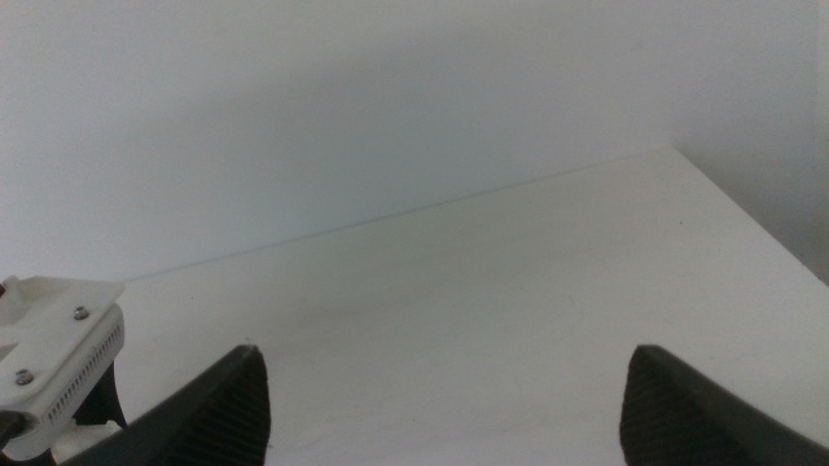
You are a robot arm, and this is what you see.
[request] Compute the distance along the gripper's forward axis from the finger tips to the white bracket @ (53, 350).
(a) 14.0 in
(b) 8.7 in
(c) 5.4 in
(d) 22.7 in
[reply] (c) 5.4 in
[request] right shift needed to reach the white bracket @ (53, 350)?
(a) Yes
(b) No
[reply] (b) No
